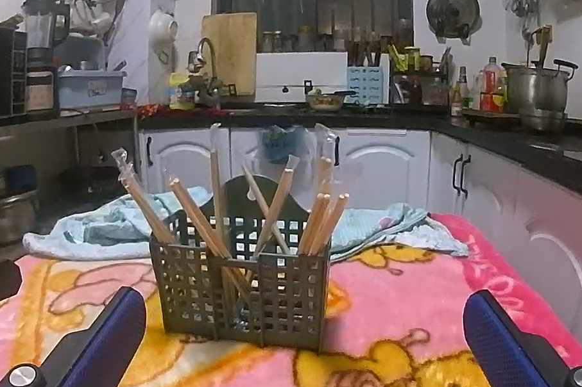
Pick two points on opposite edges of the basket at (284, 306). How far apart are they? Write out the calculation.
Physical span: about 16.9 cm
Edges: (232, 340), (247, 182)
Span in the image = sqrt((247 - 232)^2 + (340 - 182)^2) = 159 px
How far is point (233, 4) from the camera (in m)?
2.187
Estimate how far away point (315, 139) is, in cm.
156.2
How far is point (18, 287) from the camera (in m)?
0.155
